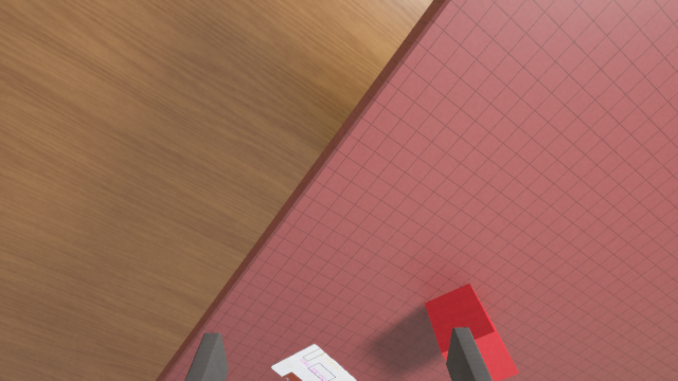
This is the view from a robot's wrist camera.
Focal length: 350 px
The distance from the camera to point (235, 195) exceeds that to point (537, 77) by 39 inches.
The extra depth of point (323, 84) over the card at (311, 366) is 28 inches.
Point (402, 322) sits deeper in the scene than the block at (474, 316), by 2 inches.
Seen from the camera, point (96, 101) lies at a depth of 41 inches.
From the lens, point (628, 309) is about 13 inches away.
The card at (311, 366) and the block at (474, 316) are 6 inches apart.
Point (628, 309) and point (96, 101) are 51 inches apart.
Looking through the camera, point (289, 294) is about 12 inches away.
